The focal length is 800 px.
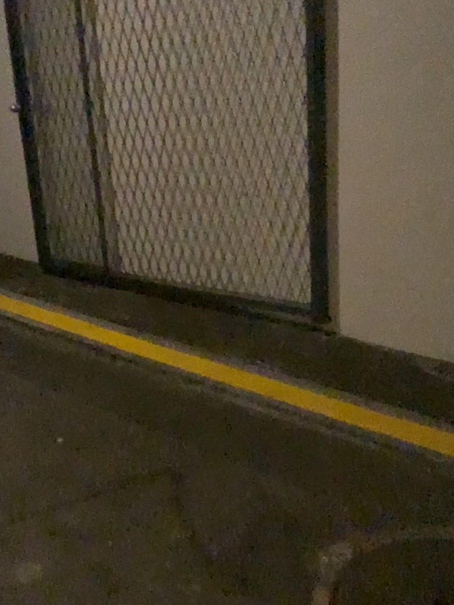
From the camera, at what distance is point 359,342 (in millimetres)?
3896

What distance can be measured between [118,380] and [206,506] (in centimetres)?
119

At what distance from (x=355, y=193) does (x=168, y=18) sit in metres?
1.45

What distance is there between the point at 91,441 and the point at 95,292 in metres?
1.89

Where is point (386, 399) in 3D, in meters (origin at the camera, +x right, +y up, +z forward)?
(0.67, -0.41, 3.35)

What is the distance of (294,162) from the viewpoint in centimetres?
393

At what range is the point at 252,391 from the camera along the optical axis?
11.5 feet

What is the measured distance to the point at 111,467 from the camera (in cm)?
299

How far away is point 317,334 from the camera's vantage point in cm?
401

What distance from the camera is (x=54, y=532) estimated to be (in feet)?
8.48

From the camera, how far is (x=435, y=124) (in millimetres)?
3381

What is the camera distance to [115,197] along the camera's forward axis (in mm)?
4940

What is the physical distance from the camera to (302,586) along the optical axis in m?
2.27

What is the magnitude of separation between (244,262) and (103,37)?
5.15 feet

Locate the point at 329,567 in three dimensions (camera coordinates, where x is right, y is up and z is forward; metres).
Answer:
(0.30, -0.78, 2.35)

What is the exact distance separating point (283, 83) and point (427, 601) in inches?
99.5

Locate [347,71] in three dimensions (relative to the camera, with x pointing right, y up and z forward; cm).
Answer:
(54, 103, 361)

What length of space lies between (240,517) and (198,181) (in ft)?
7.42
